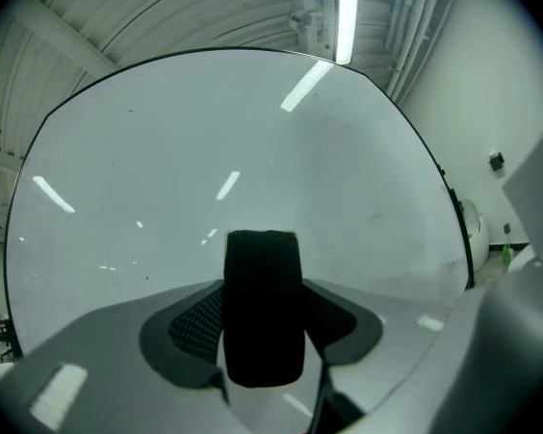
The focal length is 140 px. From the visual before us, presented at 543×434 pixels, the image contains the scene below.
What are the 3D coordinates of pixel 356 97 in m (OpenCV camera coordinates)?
(0.210, -0.287, 0.263)

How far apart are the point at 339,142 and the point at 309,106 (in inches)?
3.36

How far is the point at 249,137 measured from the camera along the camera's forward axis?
0.594ft

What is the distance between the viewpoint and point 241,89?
0.186 m

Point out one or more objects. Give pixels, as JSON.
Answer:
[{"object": "black-felt eraser", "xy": [263, 317]}]

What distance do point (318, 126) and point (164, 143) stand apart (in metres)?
0.226

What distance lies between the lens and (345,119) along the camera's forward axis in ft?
0.710

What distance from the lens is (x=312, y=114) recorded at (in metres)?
0.208

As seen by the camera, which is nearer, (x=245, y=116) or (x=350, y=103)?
(x=245, y=116)

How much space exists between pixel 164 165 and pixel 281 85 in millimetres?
244

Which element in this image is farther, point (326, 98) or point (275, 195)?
point (326, 98)

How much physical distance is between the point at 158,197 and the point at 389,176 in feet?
1.219

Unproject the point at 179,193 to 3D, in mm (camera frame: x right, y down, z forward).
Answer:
(-106, -26, 148)

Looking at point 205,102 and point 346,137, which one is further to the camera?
point 346,137

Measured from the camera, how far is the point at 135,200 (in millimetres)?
131

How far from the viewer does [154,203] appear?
13.9cm

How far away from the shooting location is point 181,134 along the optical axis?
15.2cm

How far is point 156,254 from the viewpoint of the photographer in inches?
5.31
